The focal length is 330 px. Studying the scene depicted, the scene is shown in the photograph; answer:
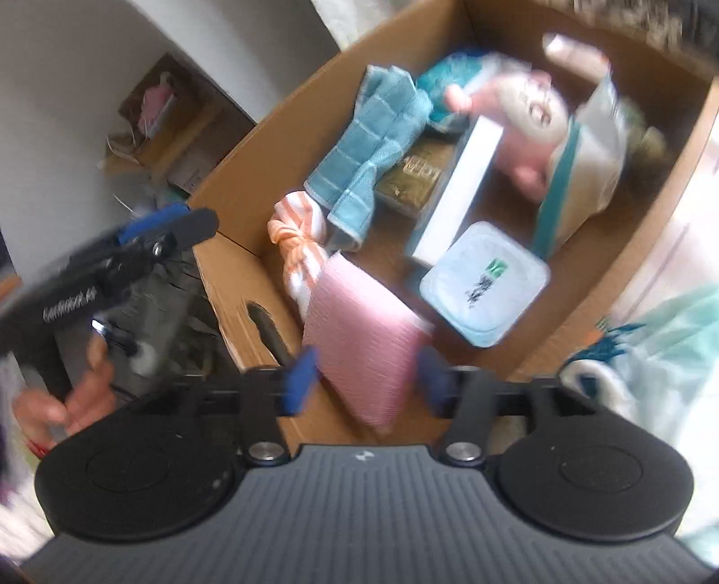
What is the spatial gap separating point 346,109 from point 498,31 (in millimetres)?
204

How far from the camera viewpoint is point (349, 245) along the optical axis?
12.20 inches

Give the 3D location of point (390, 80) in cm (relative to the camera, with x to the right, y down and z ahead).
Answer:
(2.3, -17.3, 26.7)

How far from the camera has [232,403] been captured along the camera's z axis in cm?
7.9

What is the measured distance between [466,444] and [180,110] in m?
0.989

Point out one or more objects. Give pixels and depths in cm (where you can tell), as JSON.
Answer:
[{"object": "box", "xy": [234, 279], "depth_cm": 26.3}, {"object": "clear tub", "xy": [485, 283]}, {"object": "pink cloth", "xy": [360, 333]}]

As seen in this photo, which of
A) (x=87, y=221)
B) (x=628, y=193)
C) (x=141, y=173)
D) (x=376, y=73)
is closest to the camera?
(x=628, y=193)

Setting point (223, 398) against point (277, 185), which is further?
point (277, 185)

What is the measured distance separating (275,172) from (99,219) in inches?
51.15

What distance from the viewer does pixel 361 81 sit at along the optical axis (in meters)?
0.273

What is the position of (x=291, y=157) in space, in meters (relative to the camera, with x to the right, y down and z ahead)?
(-0.066, -0.104, 0.287)

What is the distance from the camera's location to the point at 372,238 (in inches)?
12.34

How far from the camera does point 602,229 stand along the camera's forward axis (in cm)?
22.3

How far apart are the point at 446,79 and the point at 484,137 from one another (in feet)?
0.391

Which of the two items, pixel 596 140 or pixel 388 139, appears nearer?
pixel 596 140

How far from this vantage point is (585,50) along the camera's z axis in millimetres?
213

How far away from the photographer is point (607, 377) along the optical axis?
0.424 feet

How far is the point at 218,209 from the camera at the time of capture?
0.921 feet
